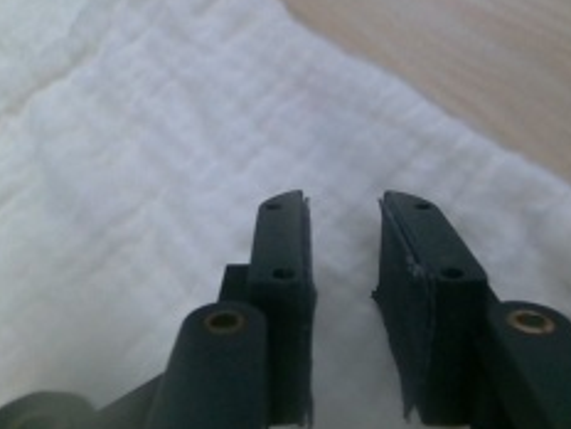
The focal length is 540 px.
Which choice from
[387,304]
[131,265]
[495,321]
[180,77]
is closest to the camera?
[495,321]

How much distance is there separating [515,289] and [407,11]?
0.10 meters

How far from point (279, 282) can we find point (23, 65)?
0.448ft

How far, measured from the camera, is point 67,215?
123mm

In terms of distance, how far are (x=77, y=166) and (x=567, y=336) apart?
0.374 ft

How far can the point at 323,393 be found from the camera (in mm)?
91

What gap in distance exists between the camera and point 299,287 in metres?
0.07

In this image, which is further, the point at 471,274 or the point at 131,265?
the point at 131,265

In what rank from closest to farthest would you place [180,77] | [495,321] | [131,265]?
1. [495,321]
2. [131,265]
3. [180,77]

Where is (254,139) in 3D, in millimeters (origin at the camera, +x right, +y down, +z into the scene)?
(-7, -18, 128)

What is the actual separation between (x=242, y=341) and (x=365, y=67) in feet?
0.34

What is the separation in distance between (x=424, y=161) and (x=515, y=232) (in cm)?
2.4

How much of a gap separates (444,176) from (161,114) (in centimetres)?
7.4

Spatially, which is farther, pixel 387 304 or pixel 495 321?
pixel 387 304

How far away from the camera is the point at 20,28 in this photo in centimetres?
17.6

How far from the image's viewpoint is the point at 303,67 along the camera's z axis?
142 mm

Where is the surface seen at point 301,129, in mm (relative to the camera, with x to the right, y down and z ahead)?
(4, -20, 128)

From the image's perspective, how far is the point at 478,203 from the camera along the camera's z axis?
0.336ft

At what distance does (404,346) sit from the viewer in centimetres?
8.2

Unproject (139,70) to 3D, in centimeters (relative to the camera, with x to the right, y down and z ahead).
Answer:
(-4.2, -4.2, 15.5)

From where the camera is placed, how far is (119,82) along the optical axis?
153mm

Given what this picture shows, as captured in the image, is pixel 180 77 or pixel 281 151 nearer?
pixel 281 151

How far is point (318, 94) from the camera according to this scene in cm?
13.4
